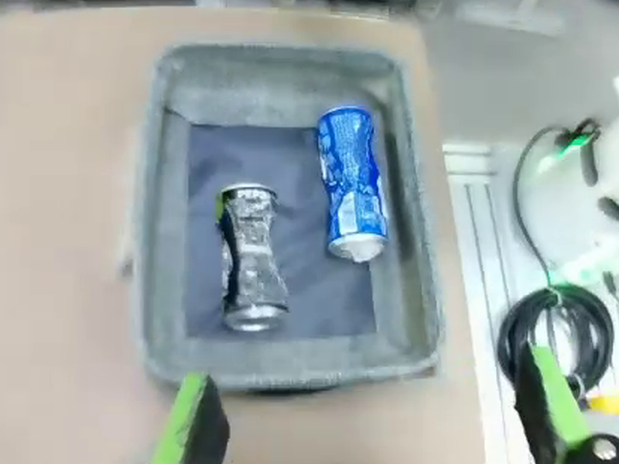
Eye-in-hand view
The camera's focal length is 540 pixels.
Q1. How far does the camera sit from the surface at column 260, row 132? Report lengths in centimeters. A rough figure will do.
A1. Roughly 51 centimeters.

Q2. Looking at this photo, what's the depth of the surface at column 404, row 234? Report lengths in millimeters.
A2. Maybe 477 millimeters.

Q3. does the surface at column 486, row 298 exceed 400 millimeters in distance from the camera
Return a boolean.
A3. true

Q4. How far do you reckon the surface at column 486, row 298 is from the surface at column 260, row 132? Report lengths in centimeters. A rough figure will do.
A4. Best guess: 35 centimeters.

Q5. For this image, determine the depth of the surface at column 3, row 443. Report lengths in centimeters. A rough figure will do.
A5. 38 centimeters or so.

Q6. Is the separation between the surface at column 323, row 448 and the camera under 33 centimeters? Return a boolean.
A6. false

